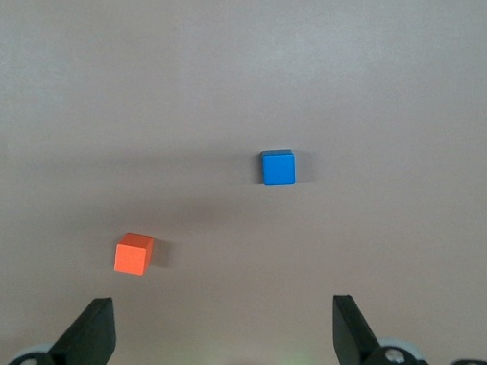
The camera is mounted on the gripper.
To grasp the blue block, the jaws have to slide right.
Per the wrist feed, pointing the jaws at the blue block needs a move up.
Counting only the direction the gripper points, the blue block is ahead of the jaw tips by 422 mm.
